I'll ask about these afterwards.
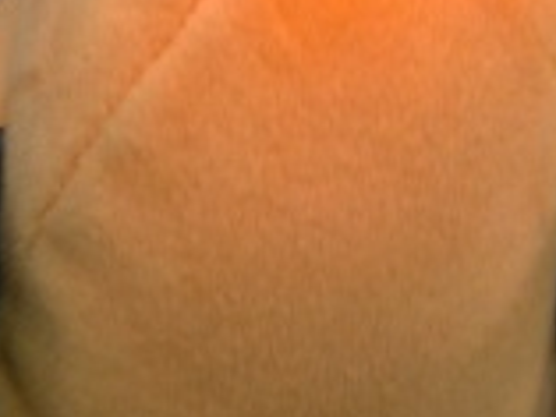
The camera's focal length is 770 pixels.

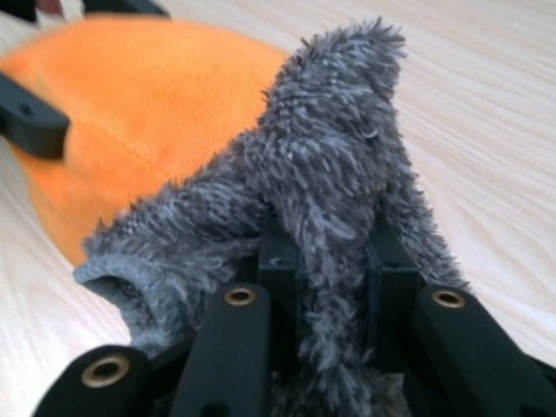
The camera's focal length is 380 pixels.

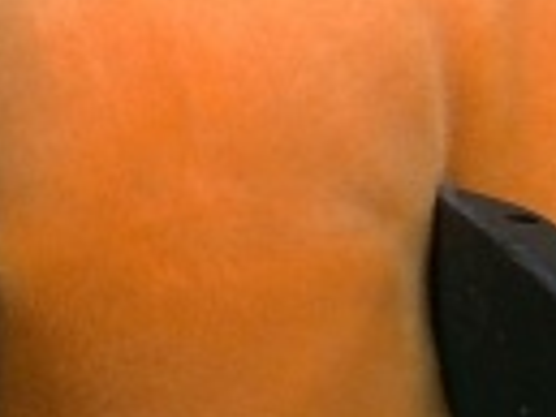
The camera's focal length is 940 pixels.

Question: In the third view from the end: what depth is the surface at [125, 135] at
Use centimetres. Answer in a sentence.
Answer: The image puts the surface at [125, 135] at a depth of 7.2 centimetres.

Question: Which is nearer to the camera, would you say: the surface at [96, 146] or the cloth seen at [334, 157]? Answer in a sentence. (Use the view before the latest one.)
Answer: Looking at the surface at [96, 146] and the cloth seen at [334, 157], the camera sits closer to the cloth seen at [334, 157].

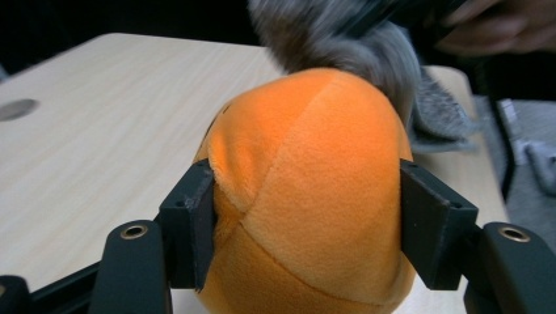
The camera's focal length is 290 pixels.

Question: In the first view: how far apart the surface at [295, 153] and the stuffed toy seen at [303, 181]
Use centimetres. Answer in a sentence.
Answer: Measured point to point, the surface at [295, 153] and the stuffed toy seen at [303, 181] are 0.3 centimetres apart.

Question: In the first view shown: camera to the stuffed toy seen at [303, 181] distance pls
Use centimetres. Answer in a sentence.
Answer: The stuffed toy seen at [303, 181] has a depth from the camera of 7.3 centimetres.

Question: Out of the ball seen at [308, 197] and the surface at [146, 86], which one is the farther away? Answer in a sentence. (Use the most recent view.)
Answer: Of the pair the ball seen at [308, 197] and the surface at [146, 86], the one farther out is the surface at [146, 86].

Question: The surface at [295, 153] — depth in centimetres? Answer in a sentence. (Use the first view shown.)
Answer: Relative to the camera, the surface at [295, 153] sits at a depth of 7.3 centimetres.

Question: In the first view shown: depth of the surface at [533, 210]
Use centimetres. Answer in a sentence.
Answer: Looking through the camera, the surface at [533, 210] is about 8.2 centimetres away.

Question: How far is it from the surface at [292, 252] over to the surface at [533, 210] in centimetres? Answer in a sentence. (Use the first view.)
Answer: The distance separating the surface at [292, 252] and the surface at [533, 210] is roughly 2.7 centimetres.

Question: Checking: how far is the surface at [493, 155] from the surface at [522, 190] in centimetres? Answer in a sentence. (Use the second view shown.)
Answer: The 3D distance between the surface at [493, 155] and the surface at [522, 190] comes to 2.8 centimetres.

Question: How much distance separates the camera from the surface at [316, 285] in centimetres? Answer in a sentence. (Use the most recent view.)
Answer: Relative to the camera, the surface at [316, 285] sits at a depth of 7.3 centimetres.

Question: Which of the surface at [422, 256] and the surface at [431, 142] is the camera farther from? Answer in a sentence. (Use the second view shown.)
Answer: Comparing the surface at [422, 256] with the surface at [431, 142], the object at greater depth is the surface at [431, 142].

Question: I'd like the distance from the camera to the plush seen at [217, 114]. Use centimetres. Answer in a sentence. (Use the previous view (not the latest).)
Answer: As far as I can tell, the plush seen at [217, 114] is 8.4 centimetres from the camera.

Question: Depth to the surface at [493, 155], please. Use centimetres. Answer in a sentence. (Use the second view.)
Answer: The surface at [493, 155] appears at a camera distance of 22.7 centimetres.

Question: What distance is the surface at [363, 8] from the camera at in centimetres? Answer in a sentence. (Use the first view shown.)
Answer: As far as I can tell, the surface at [363, 8] is 7.2 centimetres from the camera.

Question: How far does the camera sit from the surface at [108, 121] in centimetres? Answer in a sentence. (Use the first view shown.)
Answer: The surface at [108, 121] lies at roughly 7.2 centimetres from the camera.

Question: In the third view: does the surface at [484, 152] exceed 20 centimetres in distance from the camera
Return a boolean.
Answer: false

